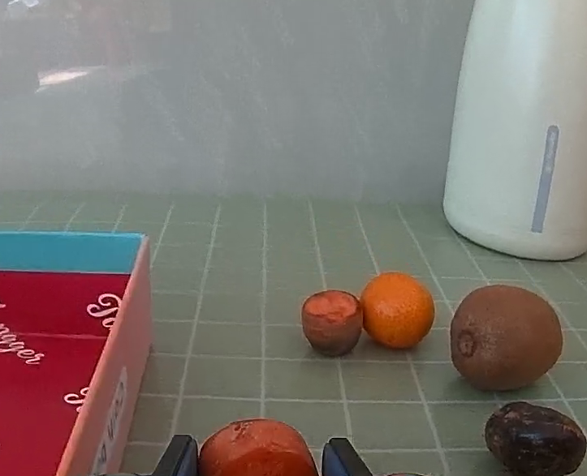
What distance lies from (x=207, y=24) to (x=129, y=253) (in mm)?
281

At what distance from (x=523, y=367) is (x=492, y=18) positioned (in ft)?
0.86

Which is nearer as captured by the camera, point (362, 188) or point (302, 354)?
point (302, 354)

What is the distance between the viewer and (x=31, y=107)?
1.661 feet

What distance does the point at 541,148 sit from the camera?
0.40 meters

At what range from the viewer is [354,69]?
505 millimetres

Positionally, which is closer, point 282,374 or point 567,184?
point 282,374

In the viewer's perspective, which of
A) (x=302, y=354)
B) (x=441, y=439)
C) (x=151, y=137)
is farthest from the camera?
(x=151, y=137)

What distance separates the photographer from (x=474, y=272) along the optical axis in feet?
1.33

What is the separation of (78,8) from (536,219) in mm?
410

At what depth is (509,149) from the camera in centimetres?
41.1

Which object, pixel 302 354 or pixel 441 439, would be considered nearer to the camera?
pixel 441 439

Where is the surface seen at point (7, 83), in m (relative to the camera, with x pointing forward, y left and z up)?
(0.498, 0.257, 0.147)

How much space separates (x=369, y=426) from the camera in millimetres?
251

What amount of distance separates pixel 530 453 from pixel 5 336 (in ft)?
0.84

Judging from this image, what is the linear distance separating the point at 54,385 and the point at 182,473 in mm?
174

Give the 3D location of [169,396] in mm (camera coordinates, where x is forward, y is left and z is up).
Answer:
(262, 56, -71)

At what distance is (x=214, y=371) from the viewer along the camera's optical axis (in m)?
0.28

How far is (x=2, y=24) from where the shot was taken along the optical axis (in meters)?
0.48

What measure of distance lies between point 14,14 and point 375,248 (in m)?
0.37

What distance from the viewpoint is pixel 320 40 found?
1.629 feet

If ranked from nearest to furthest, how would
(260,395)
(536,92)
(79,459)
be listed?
1. (79,459)
2. (260,395)
3. (536,92)

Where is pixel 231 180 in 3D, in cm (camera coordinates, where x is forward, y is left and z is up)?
(53.6, 5.4, 5.1)
